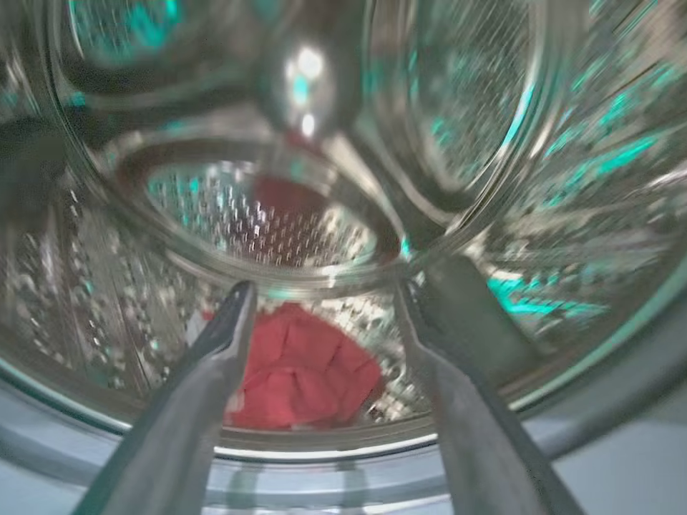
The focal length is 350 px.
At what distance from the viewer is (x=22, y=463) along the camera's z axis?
14.2 centimetres

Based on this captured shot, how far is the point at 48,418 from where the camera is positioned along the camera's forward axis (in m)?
0.161

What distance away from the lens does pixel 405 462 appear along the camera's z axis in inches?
7.79

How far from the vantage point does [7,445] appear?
5.54 inches

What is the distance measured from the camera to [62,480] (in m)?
0.149

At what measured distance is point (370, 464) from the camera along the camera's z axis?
0.201 metres
